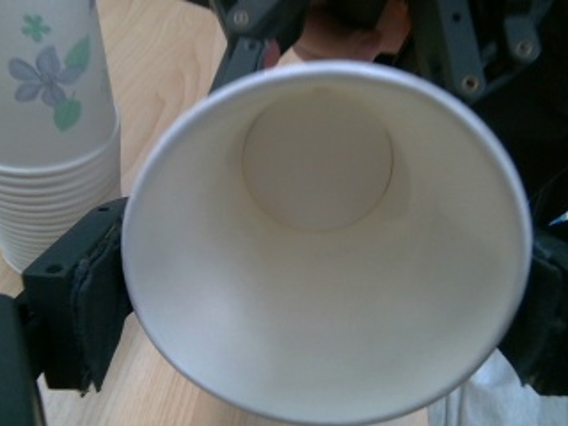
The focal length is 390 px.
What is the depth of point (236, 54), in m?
0.105
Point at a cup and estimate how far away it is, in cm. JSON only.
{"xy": [327, 226], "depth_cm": 14.4}
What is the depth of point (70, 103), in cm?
15.0
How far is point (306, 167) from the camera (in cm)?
13.2
